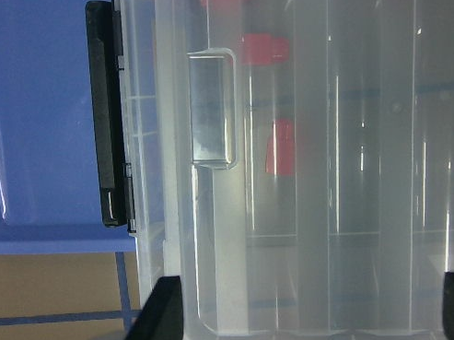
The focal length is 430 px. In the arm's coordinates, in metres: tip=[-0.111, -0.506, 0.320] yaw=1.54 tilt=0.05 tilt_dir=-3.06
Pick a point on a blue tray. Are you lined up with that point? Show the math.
Blue tray: at (34, 91)
Spot straight below the gripper: (292, 162)
Gap right in the picture ≈ -0.286 m
Gap up in the picture ≈ 0.084 m
Picture right, in the arm's axes = (cos(yaw), sin(yaw)) = (cos(1.54), sin(1.54)) = (0.031, 1.000)
Picture up, in the arm's axes = (-sin(yaw), cos(yaw)) = (-1.000, 0.031)
Move = gap right × picture right + gap up × picture up = -0.286 × (0.031, 1.000) + 0.084 × (-1.000, 0.031) = (-0.093, -0.283) m
New position = tip + move = (-0.111, -0.506) + (-0.093, -0.283) = (-0.204, -0.789) m
Distance to move = √((-0.093)² + (-0.283)²) = 0.298 m
Lined up (within 0.02 m)? 0.298 ≥ 0.02, so no
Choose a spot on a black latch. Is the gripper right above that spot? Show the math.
Black latch: at (108, 113)
Spot straight below the gripper: (292, 162)
Gap right in the picture ≈ -0.142 m
Gap up in the picture ≈ 0.062 m
Picture right, in the arm's axes = (cos(yaw), sin(yaw)) = (cos(1.54), sin(1.54)) = (0.031, 1.000)
Picture up, in the arm's axes = (-sin(yaw), cos(yaw)) = (-1.000, 0.031)
Move = gap right × picture right + gap up × picture up = -0.142 × (0.031, 1.000) + 0.062 × (-1.000, 0.031) = (-0.066, -0.140) m
New position = tip + move = (-0.111, -0.506) + (-0.066, -0.140) = (-0.177, -0.646) m
Distance to move = √((-0.066)² + (-0.140)²) = 0.155 m
Lined up (within 0.02 m)? 0.155 ≥ 0.02, so no
